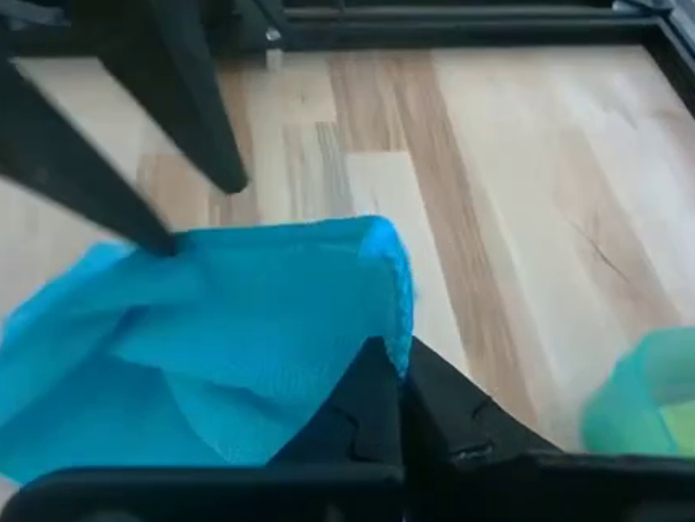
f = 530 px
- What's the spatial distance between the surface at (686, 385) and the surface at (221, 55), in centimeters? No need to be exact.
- 35 cm.
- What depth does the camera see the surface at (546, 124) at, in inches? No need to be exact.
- 15 in.
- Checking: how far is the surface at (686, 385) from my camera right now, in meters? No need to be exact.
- 0.24 m.
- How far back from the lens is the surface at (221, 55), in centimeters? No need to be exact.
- 39 cm.
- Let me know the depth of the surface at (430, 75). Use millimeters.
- 400 mm.
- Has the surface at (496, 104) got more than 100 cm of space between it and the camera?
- No.
